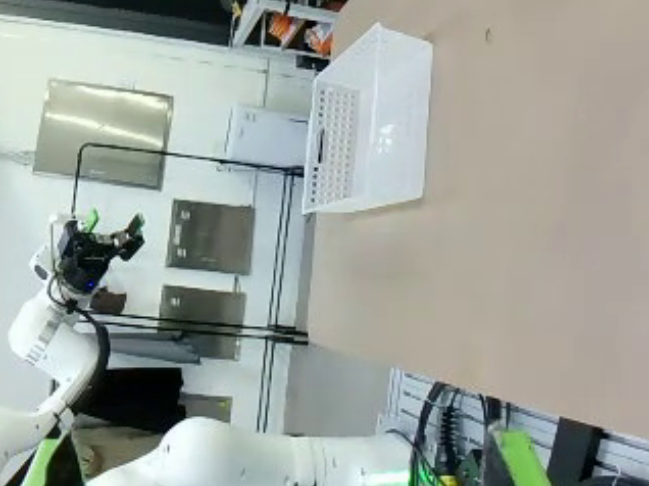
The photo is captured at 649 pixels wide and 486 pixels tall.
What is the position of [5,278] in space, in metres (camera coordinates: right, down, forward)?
(-1.709, 0.198, 3.722)

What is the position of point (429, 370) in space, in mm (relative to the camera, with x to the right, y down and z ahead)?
(114, 138, 788)

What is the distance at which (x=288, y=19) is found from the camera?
132.40 inches

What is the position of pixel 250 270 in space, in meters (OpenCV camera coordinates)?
(-0.415, 0.155, 4.128)

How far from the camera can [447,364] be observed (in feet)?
2.459

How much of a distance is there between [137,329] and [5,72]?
5.368 feet

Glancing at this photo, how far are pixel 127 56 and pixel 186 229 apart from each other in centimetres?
106.1

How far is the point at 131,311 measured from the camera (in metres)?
3.944

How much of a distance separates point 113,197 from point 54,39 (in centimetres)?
98.9

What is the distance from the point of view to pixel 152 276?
398.3cm

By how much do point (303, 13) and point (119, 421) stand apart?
233.8cm

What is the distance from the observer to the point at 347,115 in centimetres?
109.2

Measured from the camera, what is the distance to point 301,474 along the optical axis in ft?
3.349

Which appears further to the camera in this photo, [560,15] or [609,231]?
[560,15]

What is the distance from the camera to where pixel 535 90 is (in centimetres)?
63.8

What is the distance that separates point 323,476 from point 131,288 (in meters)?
3.100

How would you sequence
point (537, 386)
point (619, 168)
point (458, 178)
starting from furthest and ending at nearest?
point (458, 178), point (537, 386), point (619, 168)

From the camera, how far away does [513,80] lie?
2.226ft

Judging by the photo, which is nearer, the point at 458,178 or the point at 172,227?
the point at 458,178

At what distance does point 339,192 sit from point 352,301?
16.0 centimetres

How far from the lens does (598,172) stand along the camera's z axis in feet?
1.766

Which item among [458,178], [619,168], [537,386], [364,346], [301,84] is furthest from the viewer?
[301,84]

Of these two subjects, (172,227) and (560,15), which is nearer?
(560,15)
